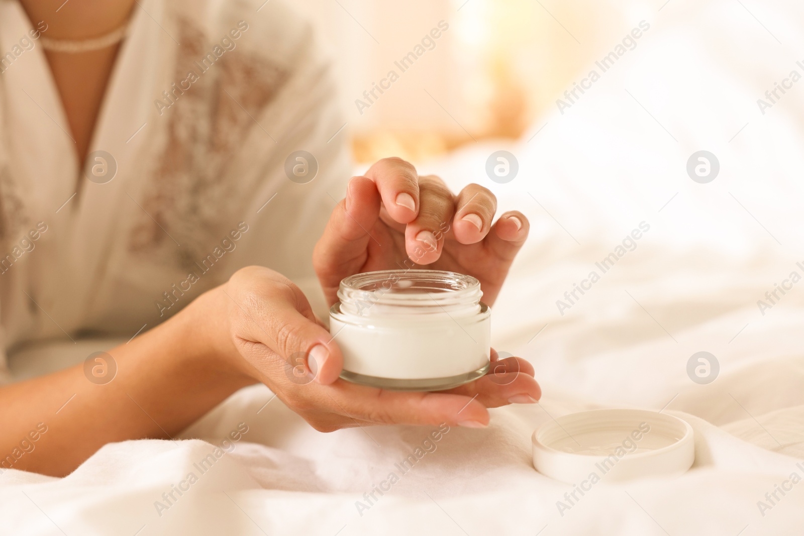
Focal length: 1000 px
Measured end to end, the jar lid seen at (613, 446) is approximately 6.9 centimetres.
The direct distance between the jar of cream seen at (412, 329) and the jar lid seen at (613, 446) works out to 10.4 centimetres.
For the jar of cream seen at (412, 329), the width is 6.9 centimetres.
